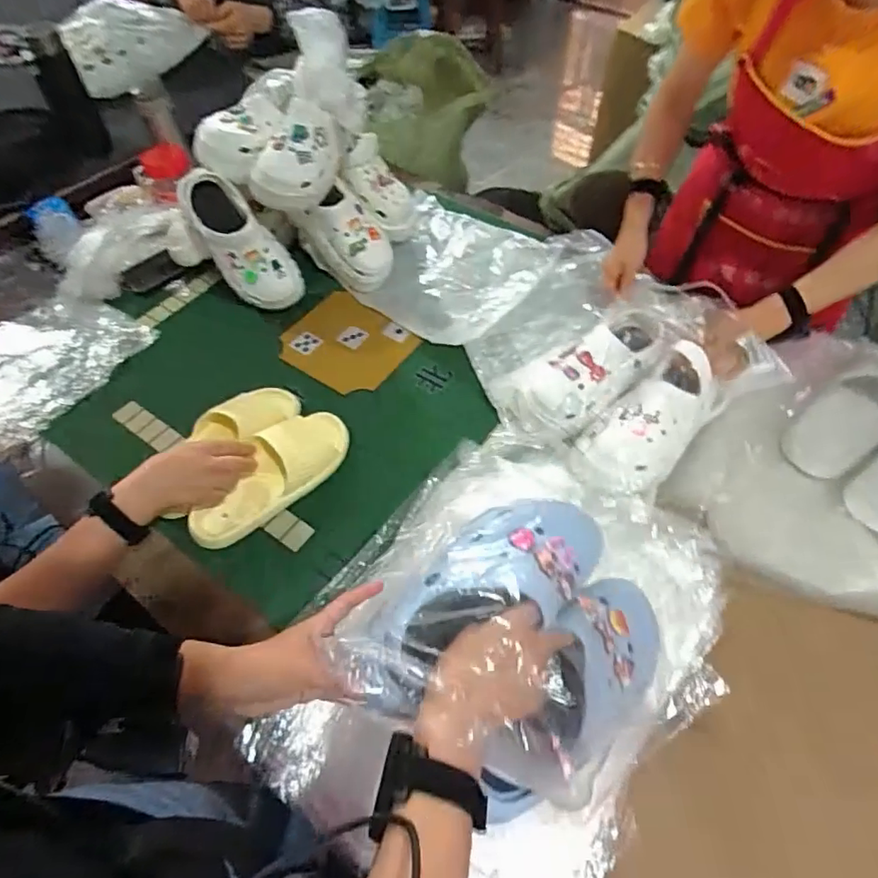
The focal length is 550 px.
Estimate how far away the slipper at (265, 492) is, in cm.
77.1
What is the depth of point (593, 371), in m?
0.754
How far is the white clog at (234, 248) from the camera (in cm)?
91.1
